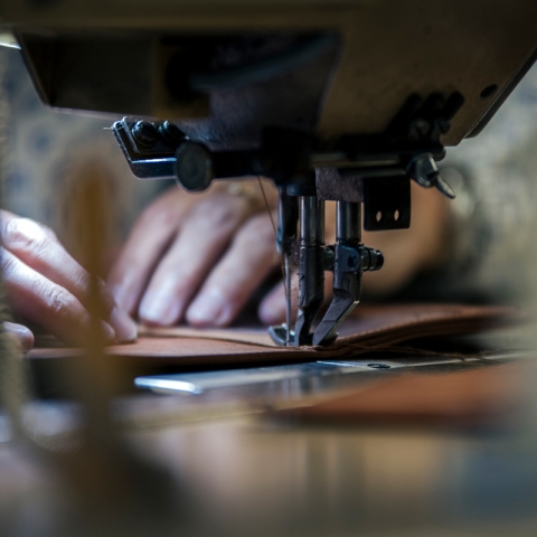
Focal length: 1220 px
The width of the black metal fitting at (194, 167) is 0.5 inches.
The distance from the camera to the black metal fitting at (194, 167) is 15.5 inches.
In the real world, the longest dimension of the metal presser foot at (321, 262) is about 2.1 inches.
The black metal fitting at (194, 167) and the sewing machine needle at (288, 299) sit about 3.4 inches from each other.
